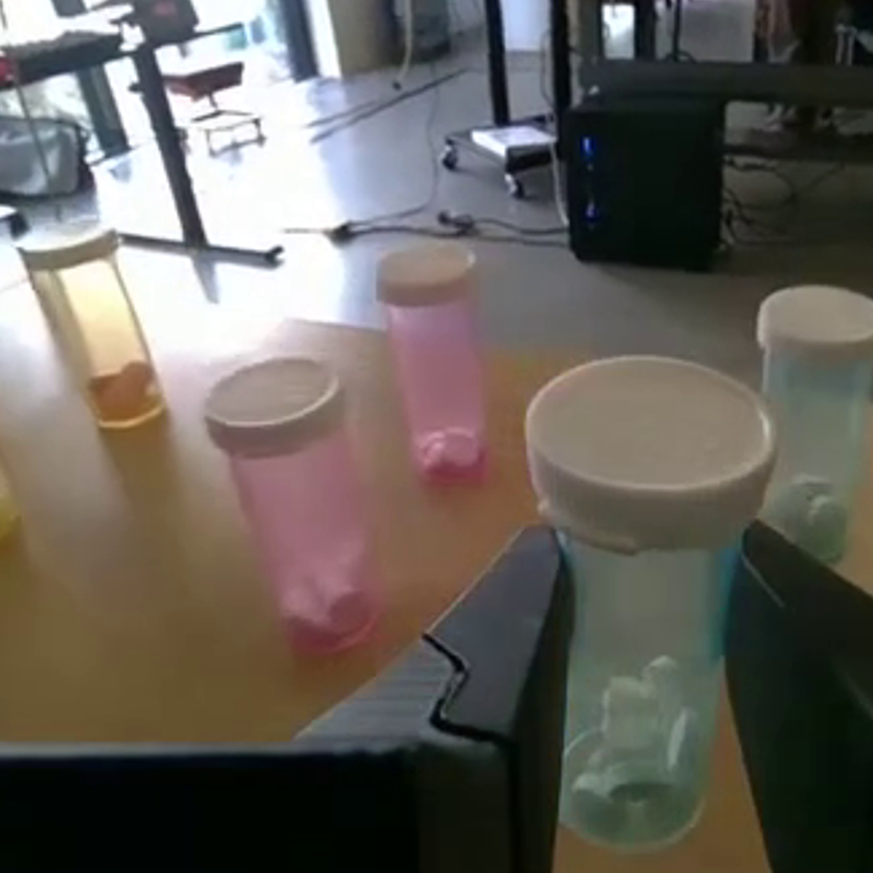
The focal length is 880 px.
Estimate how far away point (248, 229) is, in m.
3.220
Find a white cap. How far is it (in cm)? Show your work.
Pixel: (646, 425)
Edges: (530, 455), (774, 455)
Size in the image = 774 - 530 = 244 px
Real size ≈ 2.6 cm
Depth = focal length · real size / size in the image = 880 · 2.6 / 244 = 9.4 cm
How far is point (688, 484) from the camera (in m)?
0.090
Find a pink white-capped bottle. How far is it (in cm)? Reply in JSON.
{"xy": [425, 278], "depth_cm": 21.0}
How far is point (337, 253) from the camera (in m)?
3.015
